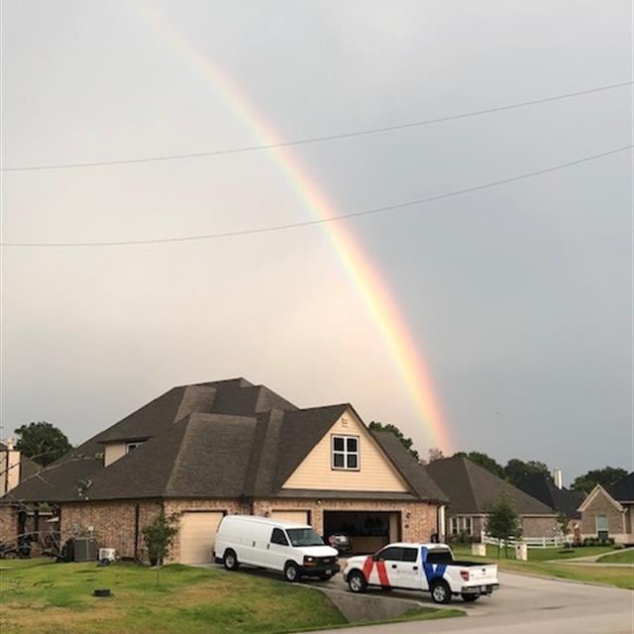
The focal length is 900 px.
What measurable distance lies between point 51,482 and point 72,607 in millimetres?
21985

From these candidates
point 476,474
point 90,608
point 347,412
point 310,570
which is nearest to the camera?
point 90,608

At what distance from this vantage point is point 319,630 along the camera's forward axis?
20.4m

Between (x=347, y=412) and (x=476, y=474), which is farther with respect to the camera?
(x=476, y=474)

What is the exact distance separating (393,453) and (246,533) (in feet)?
55.9

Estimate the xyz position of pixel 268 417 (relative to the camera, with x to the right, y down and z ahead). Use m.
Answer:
(-2.35, 4.91, 43.84)

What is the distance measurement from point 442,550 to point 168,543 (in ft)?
37.6

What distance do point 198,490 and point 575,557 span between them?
3061cm

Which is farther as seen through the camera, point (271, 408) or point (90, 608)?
point (271, 408)

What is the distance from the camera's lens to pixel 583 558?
56.1m

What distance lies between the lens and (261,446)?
4166 cm

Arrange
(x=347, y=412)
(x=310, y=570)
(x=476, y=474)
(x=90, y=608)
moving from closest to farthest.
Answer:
(x=90, y=608), (x=310, y=570), (x=347, y=412), (x=476, y=474)

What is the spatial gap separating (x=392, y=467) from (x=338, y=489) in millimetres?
3711

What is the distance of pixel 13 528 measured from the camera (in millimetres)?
47844

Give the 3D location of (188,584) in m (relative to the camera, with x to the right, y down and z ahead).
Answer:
(-4.23, 8.85, 29.64)

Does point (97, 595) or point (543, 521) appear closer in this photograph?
point (97, 595)

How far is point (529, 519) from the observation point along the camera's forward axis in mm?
73250

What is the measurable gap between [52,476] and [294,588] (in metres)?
22.2

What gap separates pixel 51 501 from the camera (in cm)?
4247

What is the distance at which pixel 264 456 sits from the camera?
4059cm

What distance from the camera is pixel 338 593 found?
1125 inches

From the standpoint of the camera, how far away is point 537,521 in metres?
73.9

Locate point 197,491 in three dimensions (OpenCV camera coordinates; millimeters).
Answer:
(-4931, 7223, 37094)
